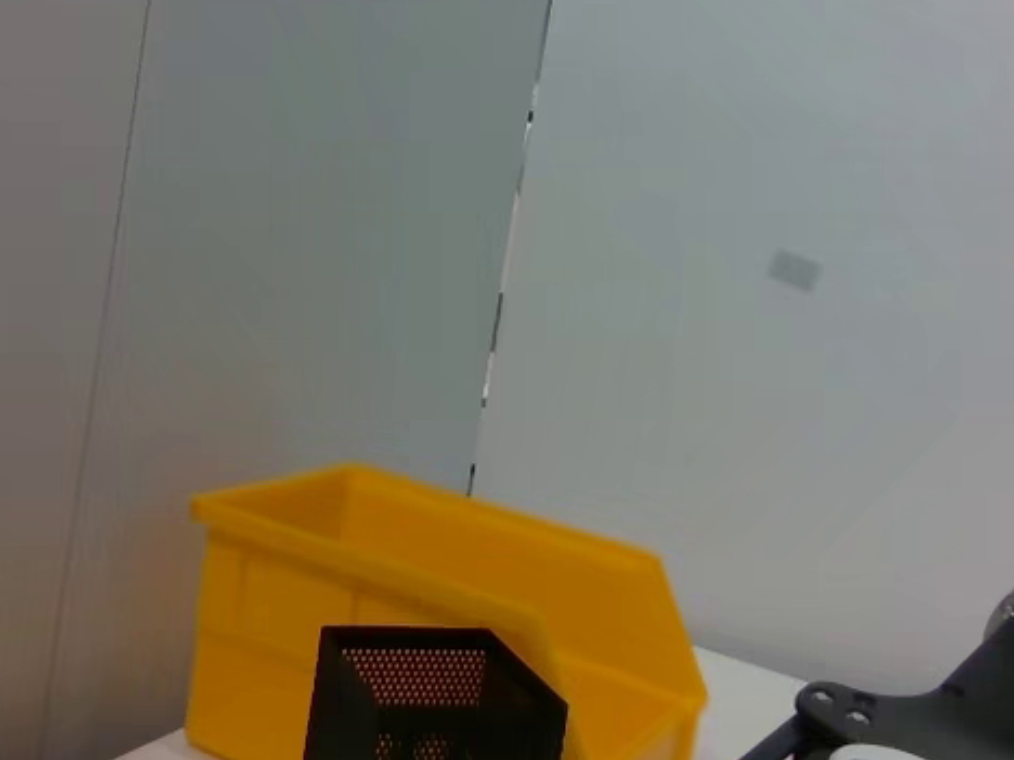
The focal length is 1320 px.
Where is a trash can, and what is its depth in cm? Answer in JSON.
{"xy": [369, 596], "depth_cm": 56.5}
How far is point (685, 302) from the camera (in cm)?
90.6
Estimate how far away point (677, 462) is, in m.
0.910
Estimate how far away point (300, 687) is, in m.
0.589
